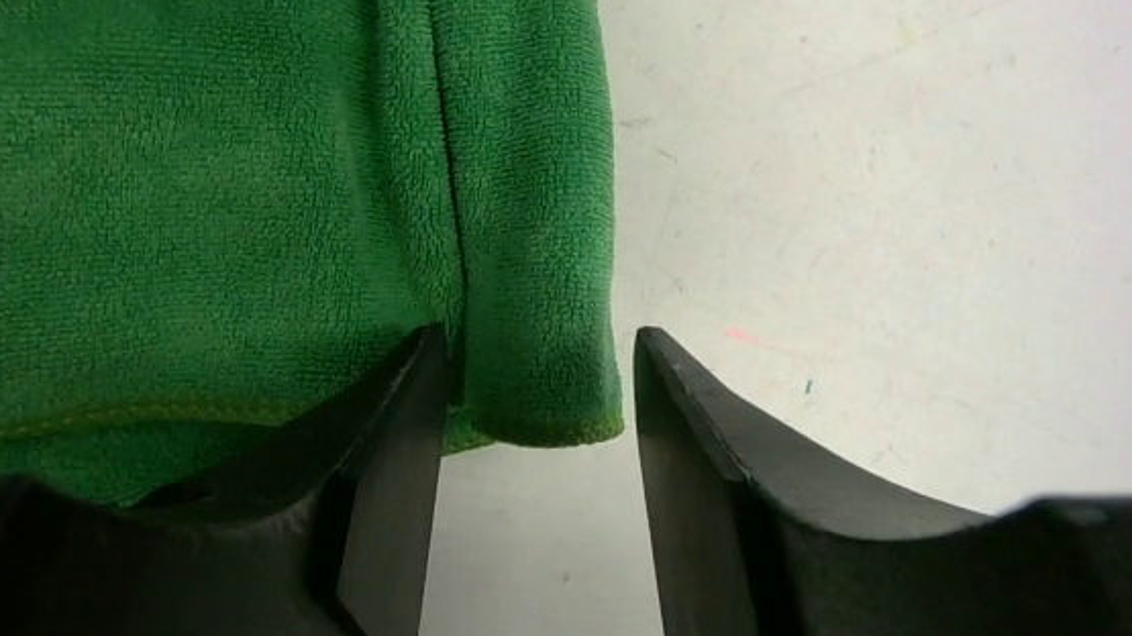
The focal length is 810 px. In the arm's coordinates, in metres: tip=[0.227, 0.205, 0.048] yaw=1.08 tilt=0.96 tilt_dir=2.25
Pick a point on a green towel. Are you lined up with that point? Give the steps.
Green towel: pixel (241, 86)
Where the gripper would land if it went straight down: (539, 347)
Offset right in the picture ≈ -0.049 m
Offset up in the picture ≈ 0.049 m
Picture right, in the arm's axes = (cos(yaw), sin(yaw)) = (cos(1.08), sin(1.08)) = (0.471, 0.882)
Picture up, in the arm's axes = (-sin(yaw), cos(yaw)) = (-0.882, 0.471)
Move = offset right * picture right + offset up * picture up = -0.049 * (0.471, 0.882) + 0.049 * (-0.882, 0.471) = (-0.066, -0.020) m
New position = tip + move = (0.227, 0.205) + (-0.066, -0.020) = (0.161, 0.185) m
Distance to move = sqrt((-0.066)^2 + (-0.020)^2) = 0.069 m
Lined up (within 0.02 m)? 0.069 >= 0.02, so no
